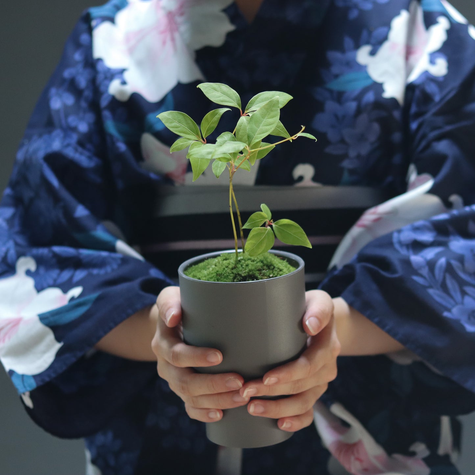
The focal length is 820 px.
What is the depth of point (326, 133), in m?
0.741
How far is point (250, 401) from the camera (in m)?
0.567
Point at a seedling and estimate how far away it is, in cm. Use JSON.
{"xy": [239, 155], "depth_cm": 52.4}
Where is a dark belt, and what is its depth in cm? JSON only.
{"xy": [213, 225], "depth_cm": 76.4}
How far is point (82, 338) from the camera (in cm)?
65.5
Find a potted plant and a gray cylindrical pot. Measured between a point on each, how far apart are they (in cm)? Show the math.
Potted plant: pixel (243, 276), depth ≈ 53.7 cm
Gray cylindrical pot: pixel (245, 338), depth ≈ 53.5 cm
Difference across the image ≈ 4.0 cm
Depth difference = 53.7 - 53.5 = 0.2 cm
Straight-line distance = √(difference across the image² + depth difference²) = √(4.0² + 0.2²) = 4.0 cm
